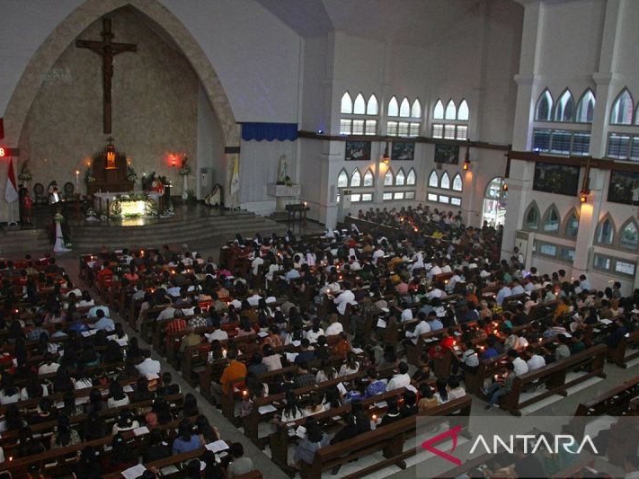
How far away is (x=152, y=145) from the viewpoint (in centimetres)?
2761

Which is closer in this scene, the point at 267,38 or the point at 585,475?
the point at 585,475

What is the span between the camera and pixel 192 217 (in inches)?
978

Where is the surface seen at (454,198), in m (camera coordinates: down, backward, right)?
(-2.08, -29.71, 6.77)

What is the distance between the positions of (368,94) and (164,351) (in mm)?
18923

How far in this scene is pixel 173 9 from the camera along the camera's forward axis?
24060mm

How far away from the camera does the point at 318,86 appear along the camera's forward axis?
27412 mm

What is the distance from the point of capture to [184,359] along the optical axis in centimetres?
1190

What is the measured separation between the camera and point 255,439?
988 centimetres

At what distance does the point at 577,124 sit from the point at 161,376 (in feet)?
51.0

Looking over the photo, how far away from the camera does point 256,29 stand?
86.7 feet

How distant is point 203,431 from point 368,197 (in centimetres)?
2218

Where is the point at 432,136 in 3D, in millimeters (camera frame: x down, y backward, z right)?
(-5317, -30403, 5821)

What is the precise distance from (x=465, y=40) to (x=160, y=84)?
14.6 m

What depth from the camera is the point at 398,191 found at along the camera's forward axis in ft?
101

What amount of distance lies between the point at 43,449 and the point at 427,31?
25.7 m

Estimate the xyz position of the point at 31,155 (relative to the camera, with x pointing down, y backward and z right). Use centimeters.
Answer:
(-352, -2453, -1212)

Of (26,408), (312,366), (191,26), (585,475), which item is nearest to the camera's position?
(585,475)

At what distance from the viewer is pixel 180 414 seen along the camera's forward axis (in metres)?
10.2

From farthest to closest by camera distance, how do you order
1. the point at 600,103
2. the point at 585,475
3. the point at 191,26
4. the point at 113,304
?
the point at 191,26, the point at 600,103, the point at 113,304, the point at 585,475

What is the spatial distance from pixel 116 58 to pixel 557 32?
18025 millimetres

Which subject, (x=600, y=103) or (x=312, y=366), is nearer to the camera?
(x=312, y=366)

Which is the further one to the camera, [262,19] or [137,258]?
[262,19]
